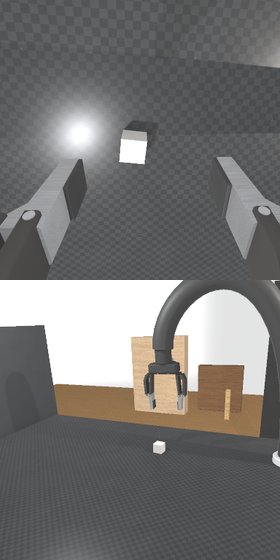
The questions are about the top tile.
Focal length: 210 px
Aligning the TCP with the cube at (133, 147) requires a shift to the left.
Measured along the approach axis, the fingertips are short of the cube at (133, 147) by 107 millimeters.
